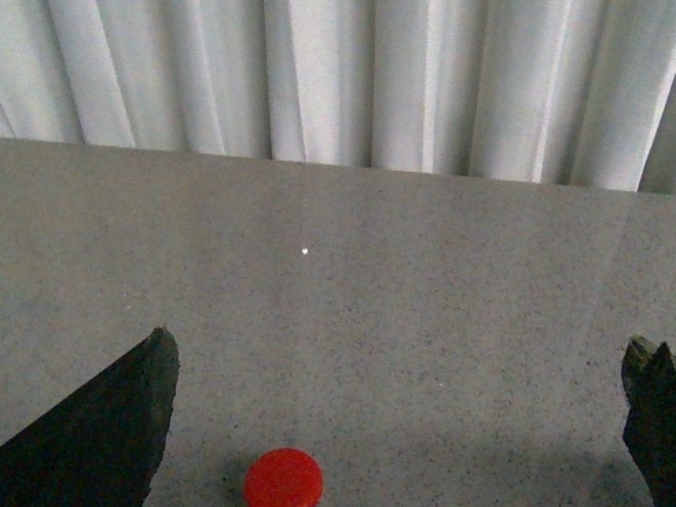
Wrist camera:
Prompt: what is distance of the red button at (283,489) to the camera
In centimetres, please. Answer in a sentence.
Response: The camera is separated from the red button at (283,489) by 25.7cm.

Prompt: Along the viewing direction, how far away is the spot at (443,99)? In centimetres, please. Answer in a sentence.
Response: The spot at (443,99) is at a depth of 64.8cm.

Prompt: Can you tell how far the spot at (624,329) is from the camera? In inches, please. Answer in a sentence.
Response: Looking through the camera, the spot at (624,329) is about 18.1in away.

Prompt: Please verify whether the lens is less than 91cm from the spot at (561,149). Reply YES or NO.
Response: YES

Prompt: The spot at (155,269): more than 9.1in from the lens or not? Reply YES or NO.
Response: YES

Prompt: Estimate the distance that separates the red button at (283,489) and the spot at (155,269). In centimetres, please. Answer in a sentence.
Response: Taking depth into account, the red button at (283,489) and the spot at (155,269) are 32.8cm apart.

